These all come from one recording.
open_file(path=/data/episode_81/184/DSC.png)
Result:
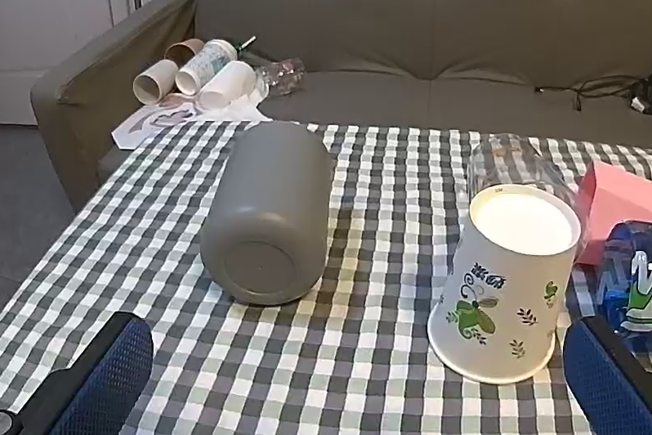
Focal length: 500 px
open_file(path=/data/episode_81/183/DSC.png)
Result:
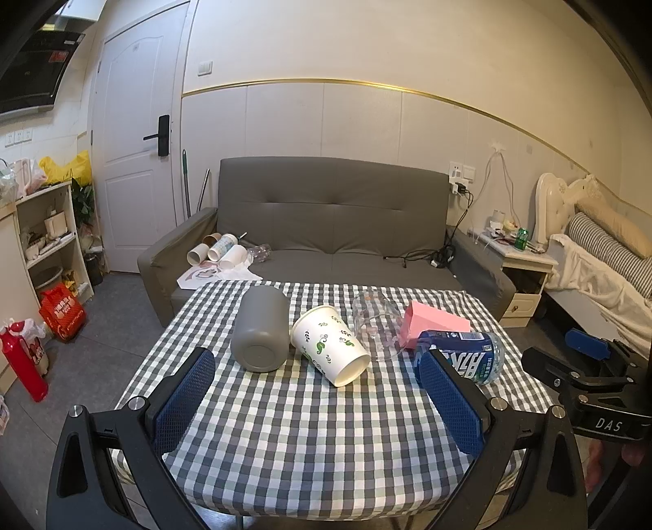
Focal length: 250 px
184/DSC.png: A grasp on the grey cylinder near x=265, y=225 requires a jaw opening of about 6.5 cm.
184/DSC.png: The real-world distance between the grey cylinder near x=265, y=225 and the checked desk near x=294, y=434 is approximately 10.3 cm.
